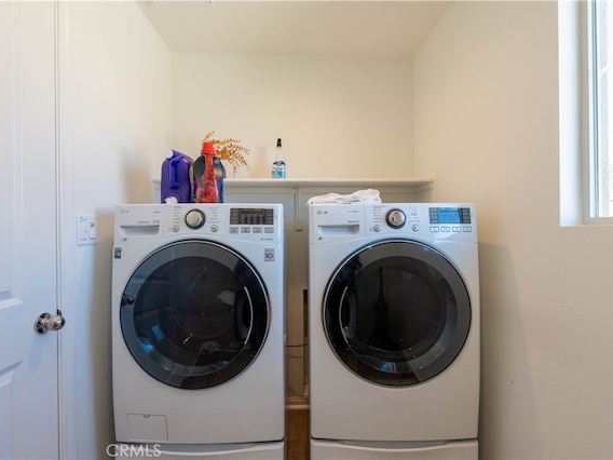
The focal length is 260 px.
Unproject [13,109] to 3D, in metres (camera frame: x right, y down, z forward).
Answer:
(-0.85, -0.35, 0.71)

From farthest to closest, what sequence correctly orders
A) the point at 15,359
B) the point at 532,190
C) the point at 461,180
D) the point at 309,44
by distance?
the point at 309,44 → the point at 461,180 → the point at 532,190 → the point at 15,359

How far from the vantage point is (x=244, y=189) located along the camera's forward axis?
5.26 ft

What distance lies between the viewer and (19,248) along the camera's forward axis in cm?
73

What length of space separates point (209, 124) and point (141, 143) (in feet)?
1.59

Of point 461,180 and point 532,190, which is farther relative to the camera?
point 461,180

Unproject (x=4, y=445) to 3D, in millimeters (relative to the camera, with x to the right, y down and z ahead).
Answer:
(-850, 607, 691)

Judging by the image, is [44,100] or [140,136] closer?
[44,100]

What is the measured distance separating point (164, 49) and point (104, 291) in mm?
1548

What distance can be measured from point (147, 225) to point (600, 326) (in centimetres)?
145

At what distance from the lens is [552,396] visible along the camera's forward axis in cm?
84

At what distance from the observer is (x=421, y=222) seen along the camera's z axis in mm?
992

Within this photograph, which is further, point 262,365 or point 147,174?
point 147,174

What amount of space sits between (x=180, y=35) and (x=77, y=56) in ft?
2.73

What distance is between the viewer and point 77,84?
931 millimetres

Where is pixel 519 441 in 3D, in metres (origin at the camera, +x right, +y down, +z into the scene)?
(0.77, 0.76, 0.95)

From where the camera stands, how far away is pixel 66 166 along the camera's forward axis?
87cm

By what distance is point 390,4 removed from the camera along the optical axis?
4.44ft

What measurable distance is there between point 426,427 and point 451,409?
0.11 metres

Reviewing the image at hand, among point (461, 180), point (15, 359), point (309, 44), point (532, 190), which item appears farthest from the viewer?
point (309, 44)

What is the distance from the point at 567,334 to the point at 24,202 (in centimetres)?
169

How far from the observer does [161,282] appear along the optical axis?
957mm

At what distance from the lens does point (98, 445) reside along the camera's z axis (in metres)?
1.01
